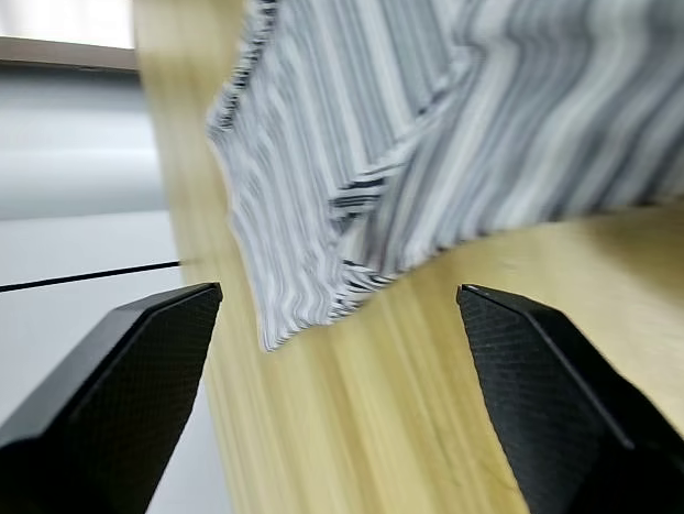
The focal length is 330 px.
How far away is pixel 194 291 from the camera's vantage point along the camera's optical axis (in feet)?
0.284

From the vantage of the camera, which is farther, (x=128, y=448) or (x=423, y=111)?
(x=423, y=111)

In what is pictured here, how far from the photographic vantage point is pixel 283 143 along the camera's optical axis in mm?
286

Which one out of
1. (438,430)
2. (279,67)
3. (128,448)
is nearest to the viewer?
(128,448)

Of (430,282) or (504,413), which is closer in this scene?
(504,413)

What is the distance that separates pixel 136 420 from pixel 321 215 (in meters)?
0.192

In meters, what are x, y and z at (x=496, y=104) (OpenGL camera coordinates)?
(0.059, 0.058, -0.129)

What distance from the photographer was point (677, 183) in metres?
0.092

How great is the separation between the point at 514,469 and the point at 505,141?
11.0 cm

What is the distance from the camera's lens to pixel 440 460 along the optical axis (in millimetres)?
178

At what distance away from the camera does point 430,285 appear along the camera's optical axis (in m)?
0.174

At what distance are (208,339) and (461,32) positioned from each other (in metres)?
0.147

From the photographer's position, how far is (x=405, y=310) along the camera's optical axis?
190 mm

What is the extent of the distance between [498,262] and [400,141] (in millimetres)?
79

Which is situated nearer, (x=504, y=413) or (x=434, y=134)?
(x=504, y=413)

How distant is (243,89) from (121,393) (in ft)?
1.119

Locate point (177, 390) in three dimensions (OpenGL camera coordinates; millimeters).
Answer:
(-38, -31, -77)

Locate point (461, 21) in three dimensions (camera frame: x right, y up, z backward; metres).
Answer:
(0.047, 0.092, -0.135)

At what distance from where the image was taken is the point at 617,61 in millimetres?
99

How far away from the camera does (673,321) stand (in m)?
0.096

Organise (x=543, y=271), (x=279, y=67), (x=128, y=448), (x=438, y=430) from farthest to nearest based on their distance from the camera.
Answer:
(x=279, y=67) > (x=438, y=430) > (x=543, y=271) > (x=128, y=448)

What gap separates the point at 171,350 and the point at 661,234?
14.0 centimetres

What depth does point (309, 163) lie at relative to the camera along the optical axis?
0.838 feet
